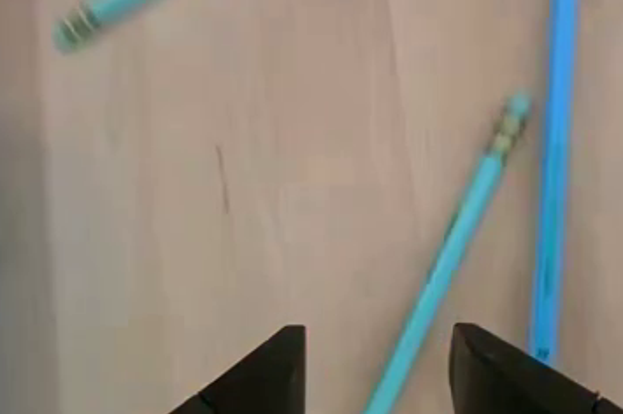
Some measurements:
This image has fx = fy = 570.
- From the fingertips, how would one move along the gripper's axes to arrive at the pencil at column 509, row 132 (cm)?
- Right 4.7cm; up 3.0cm; forward 8.6cm
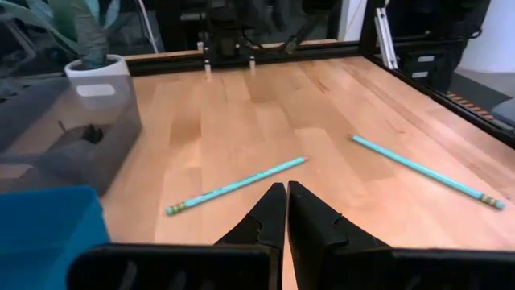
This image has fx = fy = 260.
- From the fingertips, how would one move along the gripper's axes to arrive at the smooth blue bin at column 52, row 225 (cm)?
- Left 20.0cm; down 9.3cm; forward 10.0cm
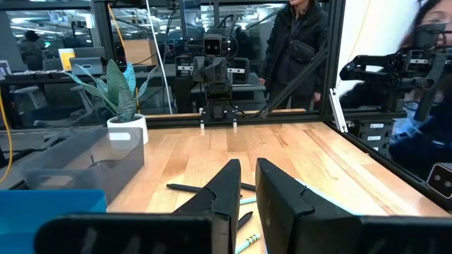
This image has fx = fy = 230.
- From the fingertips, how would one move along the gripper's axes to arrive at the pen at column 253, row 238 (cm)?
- Right 2.3cm; down 18.7cm; forward 14.0cm
